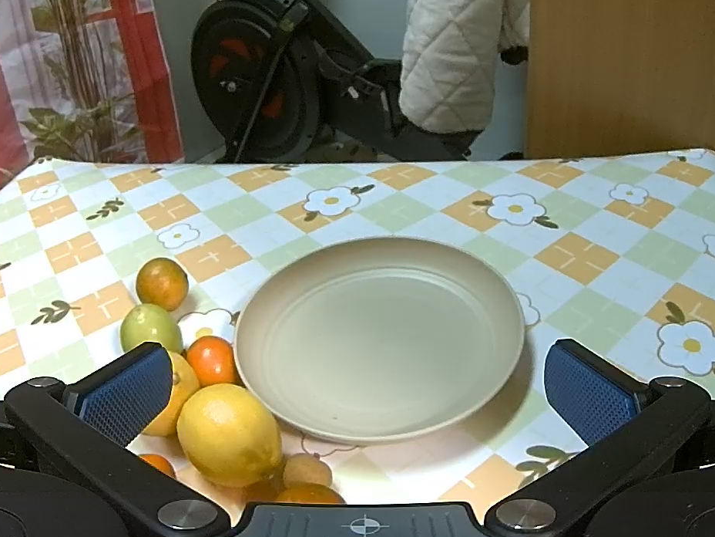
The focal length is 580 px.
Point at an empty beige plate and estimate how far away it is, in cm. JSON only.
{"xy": [380, 350], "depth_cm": 39.5}
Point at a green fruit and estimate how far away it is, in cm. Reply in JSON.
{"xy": [149, 326], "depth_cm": 37.5}
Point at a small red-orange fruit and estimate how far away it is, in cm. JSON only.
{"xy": [210, 359], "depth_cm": 36.3}
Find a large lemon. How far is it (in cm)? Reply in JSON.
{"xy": [229, 434], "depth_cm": 28.9}
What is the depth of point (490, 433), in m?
0.329
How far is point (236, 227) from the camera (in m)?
0.551
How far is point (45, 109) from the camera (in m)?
1.046
